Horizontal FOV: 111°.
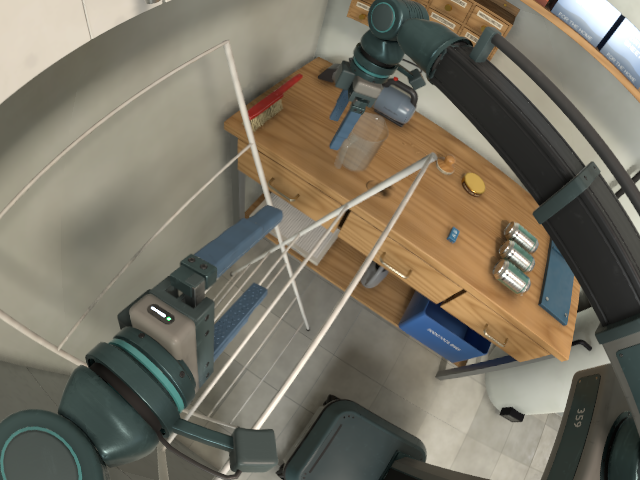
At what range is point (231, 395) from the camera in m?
1.39

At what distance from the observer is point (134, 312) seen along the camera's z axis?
0.17 m

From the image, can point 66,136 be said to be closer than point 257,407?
Yes

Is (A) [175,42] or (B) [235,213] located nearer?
(A) [175,42]

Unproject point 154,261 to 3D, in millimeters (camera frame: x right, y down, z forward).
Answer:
(-617, 80, 1123)

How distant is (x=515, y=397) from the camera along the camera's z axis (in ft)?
4.59

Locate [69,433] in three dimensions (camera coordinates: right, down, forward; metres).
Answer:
(-0.117, 0.091, 0.104)

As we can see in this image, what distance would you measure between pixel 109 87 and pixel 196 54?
251mm

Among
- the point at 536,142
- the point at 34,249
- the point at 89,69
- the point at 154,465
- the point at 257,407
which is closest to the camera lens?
the point at 536,142

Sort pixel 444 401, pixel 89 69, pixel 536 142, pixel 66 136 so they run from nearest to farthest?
pixel 536 142
pixel 89 69
pixel 66 136
pixel 444 401

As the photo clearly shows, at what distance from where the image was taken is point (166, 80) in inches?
25.78

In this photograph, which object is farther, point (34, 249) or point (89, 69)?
point (34, 249)

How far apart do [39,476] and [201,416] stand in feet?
3.50

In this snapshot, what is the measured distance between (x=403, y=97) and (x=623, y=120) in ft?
2.55

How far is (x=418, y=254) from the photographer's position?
91.4 centimetres

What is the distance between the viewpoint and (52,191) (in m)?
0.53

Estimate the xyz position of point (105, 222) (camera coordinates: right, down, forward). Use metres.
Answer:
(-0.573, -0.047, 0.752)

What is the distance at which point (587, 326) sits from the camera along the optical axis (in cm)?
106.5

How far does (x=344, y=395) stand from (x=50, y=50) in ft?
5.40

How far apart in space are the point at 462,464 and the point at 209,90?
2.07 metres

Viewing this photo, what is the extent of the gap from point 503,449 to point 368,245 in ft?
5.28

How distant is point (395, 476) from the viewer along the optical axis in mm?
1040

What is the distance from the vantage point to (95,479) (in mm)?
96
